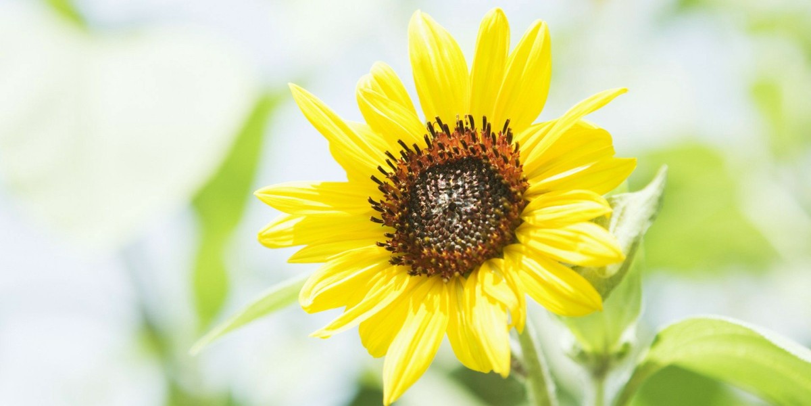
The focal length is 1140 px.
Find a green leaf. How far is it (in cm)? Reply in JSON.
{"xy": [224, 212], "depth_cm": 40.5}
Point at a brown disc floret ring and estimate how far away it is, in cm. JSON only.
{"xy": [451, 198], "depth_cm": 27.3}
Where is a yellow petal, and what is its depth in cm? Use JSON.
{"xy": [317, 229], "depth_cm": 26.3}
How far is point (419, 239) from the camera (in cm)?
26.8
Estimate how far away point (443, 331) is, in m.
0.241
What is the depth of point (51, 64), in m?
0.381
